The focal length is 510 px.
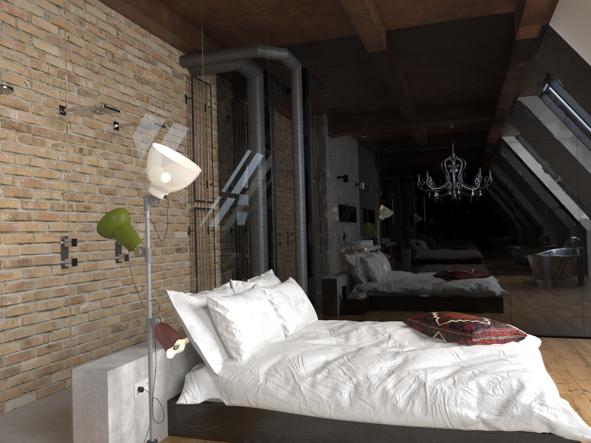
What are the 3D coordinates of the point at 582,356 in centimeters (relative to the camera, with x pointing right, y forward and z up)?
(245, 437, -115)

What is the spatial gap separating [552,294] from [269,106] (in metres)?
3.44

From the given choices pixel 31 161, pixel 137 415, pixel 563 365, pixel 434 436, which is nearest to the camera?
pixel 434 436

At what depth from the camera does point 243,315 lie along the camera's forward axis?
303cm

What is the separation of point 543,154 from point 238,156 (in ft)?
10.3

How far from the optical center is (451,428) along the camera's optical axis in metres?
2.40

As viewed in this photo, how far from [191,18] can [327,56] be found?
2.53m

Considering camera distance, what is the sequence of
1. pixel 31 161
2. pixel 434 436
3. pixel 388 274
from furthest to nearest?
pixel 388 274 > pixel 31 161 > pixel 434 436

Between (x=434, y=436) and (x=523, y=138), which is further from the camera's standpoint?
(x=523, y=138)

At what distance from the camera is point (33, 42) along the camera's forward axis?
144 inches

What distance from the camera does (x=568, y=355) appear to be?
4.42 meters

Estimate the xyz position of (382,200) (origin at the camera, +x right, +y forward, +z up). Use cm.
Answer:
(98, 573, 24)

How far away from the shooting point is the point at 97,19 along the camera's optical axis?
275cm

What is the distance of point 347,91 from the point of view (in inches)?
231

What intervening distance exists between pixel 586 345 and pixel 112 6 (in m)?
4.80

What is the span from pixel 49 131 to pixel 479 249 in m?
4.21

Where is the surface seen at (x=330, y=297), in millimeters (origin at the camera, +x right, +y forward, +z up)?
(409, 5901, -875)

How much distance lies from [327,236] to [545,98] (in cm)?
270

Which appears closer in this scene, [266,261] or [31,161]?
[31,161]

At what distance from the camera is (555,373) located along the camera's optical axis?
153 inches

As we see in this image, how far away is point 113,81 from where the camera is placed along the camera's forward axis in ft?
9.37

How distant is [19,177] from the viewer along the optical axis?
352 cm
